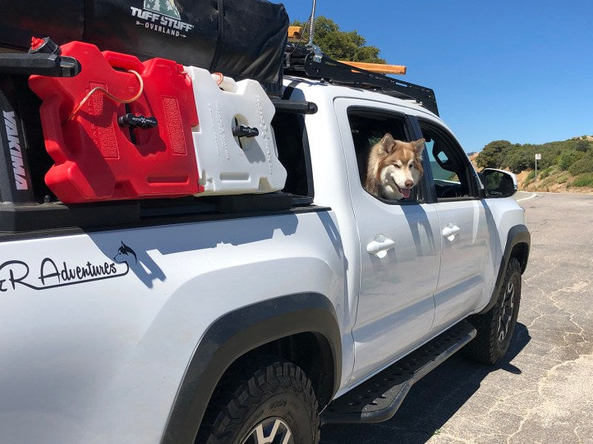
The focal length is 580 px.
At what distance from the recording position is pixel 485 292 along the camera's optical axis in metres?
4.58

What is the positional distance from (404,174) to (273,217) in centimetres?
150

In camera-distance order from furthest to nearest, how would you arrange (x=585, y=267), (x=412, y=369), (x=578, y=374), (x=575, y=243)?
(x=575, y=243), (x=585, y=267), (x=578, y=374), (x=412, y=369)

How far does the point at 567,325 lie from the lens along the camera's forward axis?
661 cm

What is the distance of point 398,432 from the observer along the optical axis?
3.88 meters

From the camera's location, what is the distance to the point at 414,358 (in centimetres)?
372

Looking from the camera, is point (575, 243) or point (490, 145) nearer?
point (575, 243)

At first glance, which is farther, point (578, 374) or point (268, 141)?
point (578, 374)

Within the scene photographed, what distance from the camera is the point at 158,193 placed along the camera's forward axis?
1.82 meters

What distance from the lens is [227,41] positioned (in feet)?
7.92

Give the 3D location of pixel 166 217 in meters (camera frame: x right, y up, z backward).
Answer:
(-0.43, 0.02, -1.93)

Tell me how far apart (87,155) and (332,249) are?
1270mm

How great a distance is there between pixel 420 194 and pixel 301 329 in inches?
73.9

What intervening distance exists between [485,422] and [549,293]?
15.4ft

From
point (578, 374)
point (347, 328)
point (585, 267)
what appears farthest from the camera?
point (585, 267)

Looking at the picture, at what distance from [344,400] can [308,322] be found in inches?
36.2

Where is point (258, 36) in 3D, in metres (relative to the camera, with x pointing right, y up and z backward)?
(-0.17, 0.81, -2.58)

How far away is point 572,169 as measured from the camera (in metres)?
42.1

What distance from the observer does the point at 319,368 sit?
8.65ft

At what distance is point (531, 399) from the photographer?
177 inches

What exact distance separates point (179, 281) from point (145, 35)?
89 centimetres

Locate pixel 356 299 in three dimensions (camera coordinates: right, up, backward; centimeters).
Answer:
(29, -38, -278)

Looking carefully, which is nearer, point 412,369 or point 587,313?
point 412,369
